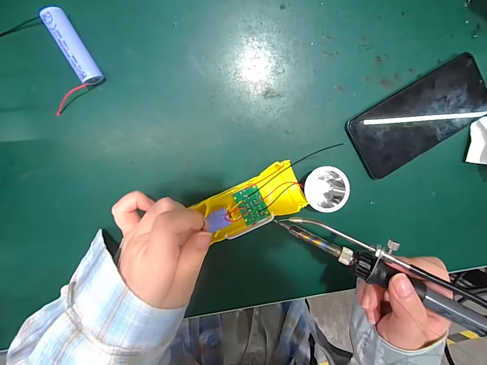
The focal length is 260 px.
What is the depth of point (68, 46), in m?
0.226
